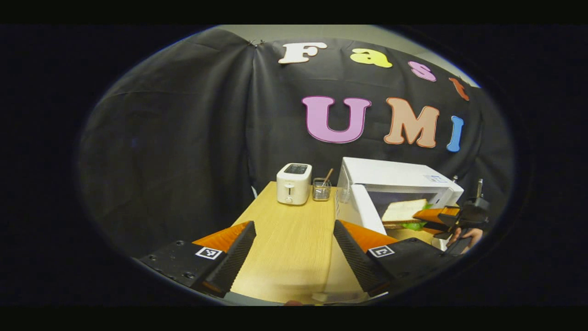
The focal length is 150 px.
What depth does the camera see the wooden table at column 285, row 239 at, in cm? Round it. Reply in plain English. It's 41 cm away.
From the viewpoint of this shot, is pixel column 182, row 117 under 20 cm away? No.
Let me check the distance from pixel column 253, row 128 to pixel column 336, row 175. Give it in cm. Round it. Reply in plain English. Approximately 52 cm.
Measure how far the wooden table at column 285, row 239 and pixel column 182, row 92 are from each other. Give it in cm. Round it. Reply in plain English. It comes to 68 cm.
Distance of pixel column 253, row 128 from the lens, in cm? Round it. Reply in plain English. Close to 74 cm.
